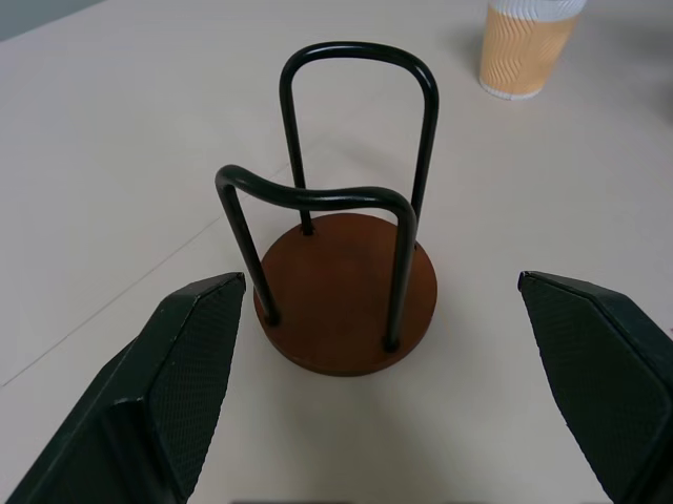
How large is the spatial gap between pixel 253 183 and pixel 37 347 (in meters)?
0.202

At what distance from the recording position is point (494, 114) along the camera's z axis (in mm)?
344

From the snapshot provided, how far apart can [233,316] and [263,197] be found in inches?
1.48

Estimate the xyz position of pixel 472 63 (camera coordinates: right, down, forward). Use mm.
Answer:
(129, -182, 391)

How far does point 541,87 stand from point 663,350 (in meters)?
0.351

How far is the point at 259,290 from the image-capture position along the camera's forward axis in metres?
0.187

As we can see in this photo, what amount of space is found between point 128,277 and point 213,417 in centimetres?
20.9

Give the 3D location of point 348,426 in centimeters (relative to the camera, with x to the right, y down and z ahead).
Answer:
(0.6, 8.3, 19.8)

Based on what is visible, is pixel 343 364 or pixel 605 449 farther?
pixel 343 364

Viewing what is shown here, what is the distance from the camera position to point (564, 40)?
1.025ft

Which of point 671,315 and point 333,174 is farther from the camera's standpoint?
point 333,174

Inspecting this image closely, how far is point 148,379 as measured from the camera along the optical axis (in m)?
0.061

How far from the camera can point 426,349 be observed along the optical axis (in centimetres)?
21.8

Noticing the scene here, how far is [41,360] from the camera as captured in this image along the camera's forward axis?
0.229m

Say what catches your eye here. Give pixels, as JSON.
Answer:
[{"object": "holder", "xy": [347, 281]}]

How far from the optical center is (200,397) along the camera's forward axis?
74mm

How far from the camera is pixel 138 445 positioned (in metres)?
0.061

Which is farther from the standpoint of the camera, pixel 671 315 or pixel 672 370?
pixel 671 315
